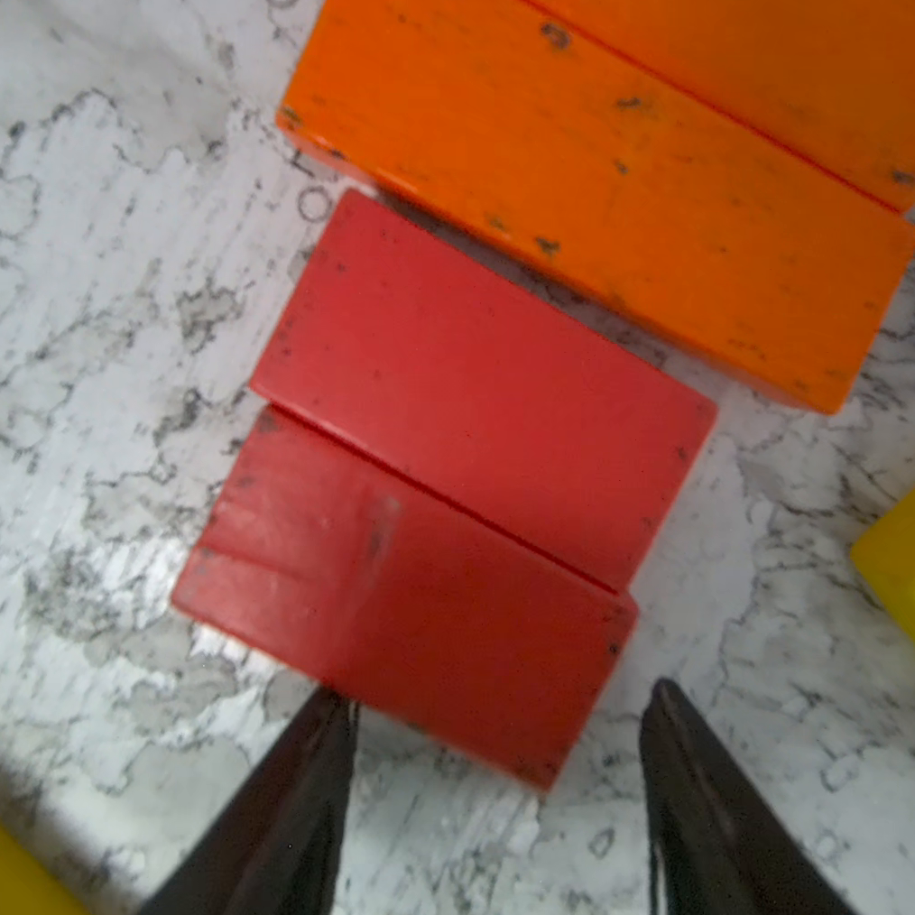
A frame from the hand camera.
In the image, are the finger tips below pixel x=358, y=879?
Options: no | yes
no
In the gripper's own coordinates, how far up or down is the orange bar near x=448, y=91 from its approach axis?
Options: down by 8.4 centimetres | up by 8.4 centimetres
up by 8.4 centimetres
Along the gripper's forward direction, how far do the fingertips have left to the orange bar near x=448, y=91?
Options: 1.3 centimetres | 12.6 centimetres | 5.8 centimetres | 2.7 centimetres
2.7 centimetres
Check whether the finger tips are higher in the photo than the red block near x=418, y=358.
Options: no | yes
no
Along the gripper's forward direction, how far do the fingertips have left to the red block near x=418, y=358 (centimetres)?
1.3 centimetres
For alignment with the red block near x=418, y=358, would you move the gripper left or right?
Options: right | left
left
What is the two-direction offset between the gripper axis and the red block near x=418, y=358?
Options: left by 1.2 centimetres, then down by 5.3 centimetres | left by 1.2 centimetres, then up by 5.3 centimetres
left by 1.2 centimetres, then up by 5.3 centimetres
